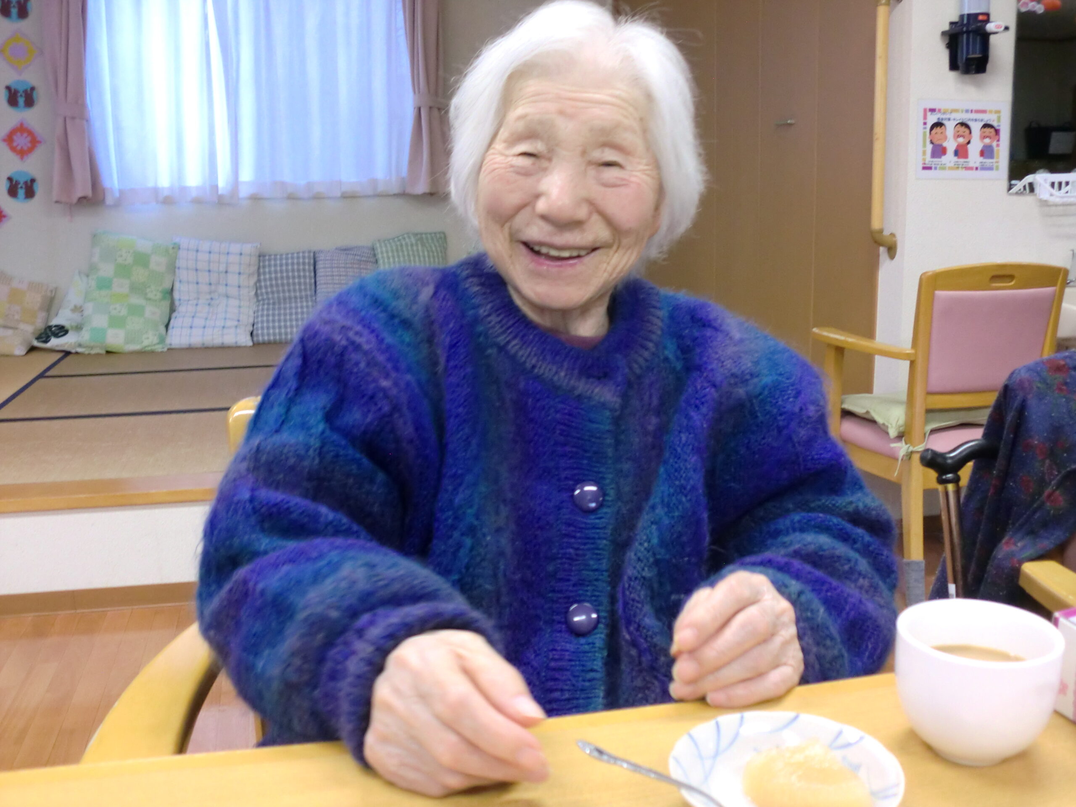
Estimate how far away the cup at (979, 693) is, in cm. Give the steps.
Opposite edges: (895, 675), (1060, 675)
Physical size ≈ 10.2 cm
Apparent size = 1060 - 895 = 165 px
Focal length ≈ 1090 px
Distance from the camera = focal length × physical size / apparent size = 1090 × 10.2 / 165 = 67.4 cm
